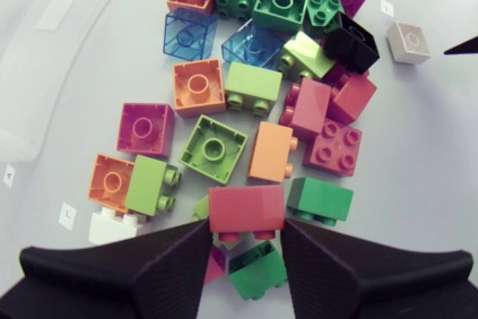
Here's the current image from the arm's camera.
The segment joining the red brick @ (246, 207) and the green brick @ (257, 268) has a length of 2.1 inches.
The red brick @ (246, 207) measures 0.7 inches across.
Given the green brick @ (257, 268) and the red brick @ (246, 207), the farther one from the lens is the green brick.
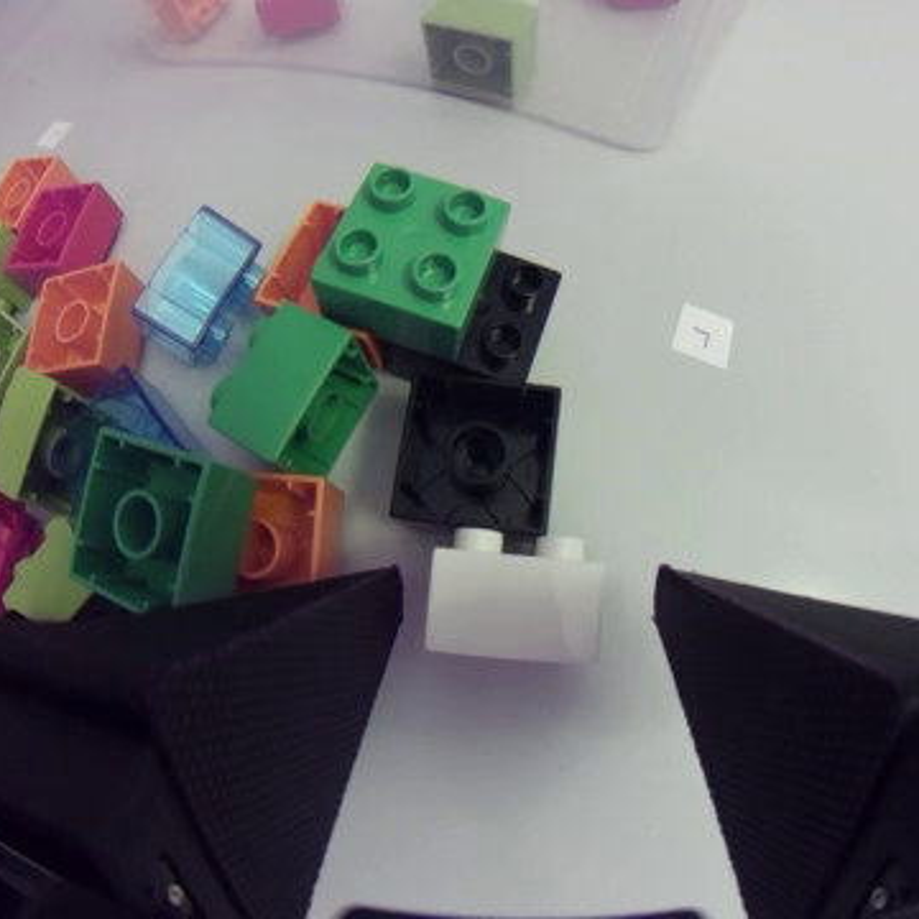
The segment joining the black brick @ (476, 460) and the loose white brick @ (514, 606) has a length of 1.3 inches.
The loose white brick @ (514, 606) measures 0.8 inches across.
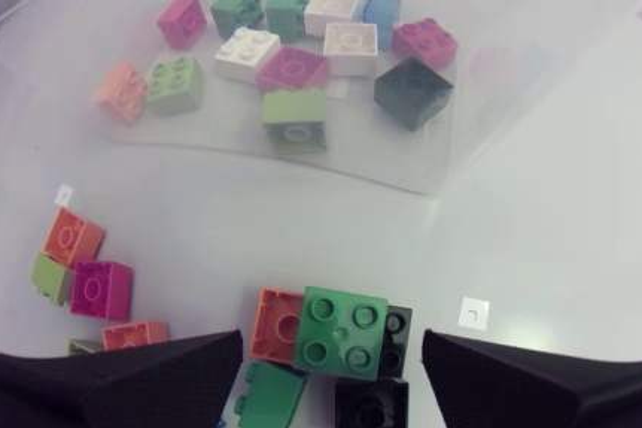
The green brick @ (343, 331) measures 1.2 inches across.
